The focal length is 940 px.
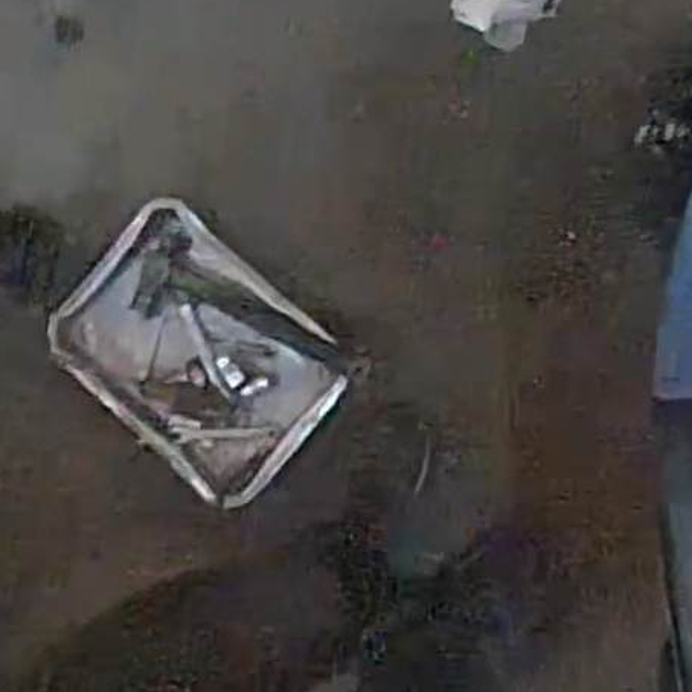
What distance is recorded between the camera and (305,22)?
1.211 metres

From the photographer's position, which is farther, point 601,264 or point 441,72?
point 441,72

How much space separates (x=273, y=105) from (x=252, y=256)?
201 millimetres

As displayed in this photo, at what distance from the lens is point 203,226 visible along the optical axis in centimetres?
121.1

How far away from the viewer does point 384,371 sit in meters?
1.184

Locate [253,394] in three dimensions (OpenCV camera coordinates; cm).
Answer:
(-11.8, 6.1, 121.7)

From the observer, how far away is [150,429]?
119.3 cm

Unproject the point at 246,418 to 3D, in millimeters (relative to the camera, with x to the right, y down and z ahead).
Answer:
(-128, 92, 1218)

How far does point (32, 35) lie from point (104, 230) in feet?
0.938

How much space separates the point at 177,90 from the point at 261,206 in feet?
0.623

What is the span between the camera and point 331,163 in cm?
121.6

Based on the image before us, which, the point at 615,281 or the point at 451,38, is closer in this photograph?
the point at 615,281

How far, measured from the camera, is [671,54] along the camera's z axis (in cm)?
107.6

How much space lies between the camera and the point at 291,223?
1.232 metres

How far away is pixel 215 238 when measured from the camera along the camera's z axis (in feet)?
3.974

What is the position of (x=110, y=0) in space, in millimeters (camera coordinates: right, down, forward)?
(-307, -451, 1204)

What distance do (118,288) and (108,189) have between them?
13.2cm

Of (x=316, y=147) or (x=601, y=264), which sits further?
(x=316, y=147)

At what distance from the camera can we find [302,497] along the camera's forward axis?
117.4 centimetres

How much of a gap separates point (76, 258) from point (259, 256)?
0.781 feet

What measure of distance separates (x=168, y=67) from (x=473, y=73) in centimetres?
39.9
